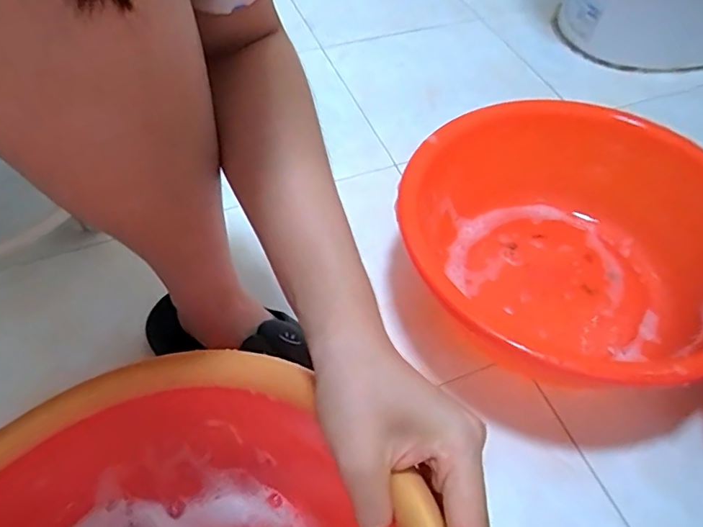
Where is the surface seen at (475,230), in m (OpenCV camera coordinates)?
(0.150, -0.040, 0.615)

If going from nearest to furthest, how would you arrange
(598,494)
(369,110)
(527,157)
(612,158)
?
(598,494) → (612,158) → (527,157) → (369,110)

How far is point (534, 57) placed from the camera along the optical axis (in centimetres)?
84.9

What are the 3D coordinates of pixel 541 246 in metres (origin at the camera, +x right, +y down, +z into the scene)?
(0.223, -0.020, 0.595)

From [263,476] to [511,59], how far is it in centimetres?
77.3

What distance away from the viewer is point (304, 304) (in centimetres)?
27.5

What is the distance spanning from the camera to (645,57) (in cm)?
75.6

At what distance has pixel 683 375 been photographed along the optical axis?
1.177 ft

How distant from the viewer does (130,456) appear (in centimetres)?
38.4

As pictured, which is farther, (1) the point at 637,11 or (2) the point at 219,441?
(1) the point at 637,11

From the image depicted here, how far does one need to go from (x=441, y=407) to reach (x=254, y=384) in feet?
0.456

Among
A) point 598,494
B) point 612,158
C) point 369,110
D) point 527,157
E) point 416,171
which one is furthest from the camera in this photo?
point 369,110

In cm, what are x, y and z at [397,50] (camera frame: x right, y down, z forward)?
(7.9, -36.0, 87.0)

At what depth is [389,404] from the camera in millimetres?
237

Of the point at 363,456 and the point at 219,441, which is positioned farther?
the point at 219,441

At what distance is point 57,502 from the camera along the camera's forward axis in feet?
1.230

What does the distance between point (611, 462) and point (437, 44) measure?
27.81 inches

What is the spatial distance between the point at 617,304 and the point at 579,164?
0.169m

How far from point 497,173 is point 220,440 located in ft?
1.519

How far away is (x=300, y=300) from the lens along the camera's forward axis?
0.914ft

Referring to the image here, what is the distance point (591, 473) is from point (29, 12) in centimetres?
48.5

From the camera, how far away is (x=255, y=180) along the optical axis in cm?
30.7
